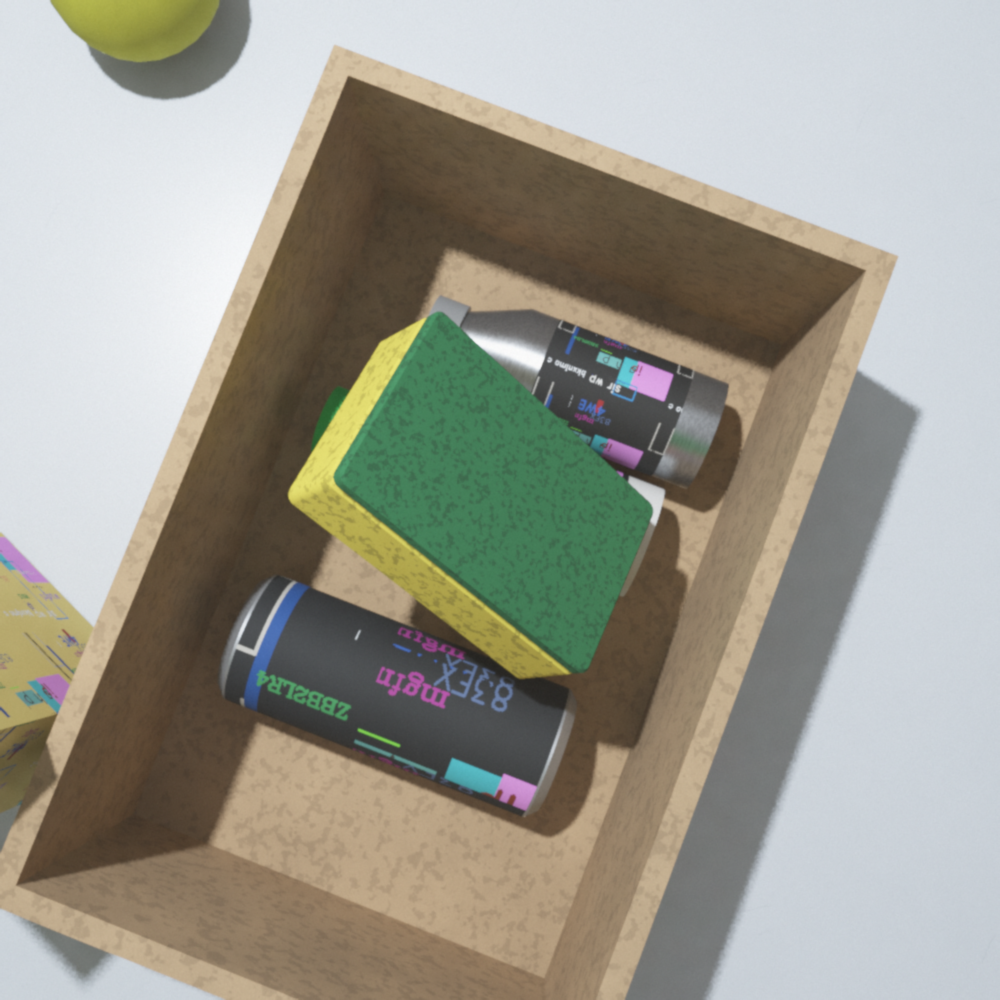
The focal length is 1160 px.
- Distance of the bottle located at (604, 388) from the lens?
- Roughly 45.0 cm
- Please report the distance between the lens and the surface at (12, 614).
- Roughly 42.6 cm
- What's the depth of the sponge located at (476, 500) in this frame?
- Roughly 37.1 cm
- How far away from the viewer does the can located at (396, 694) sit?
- Roughly 43.4 cm
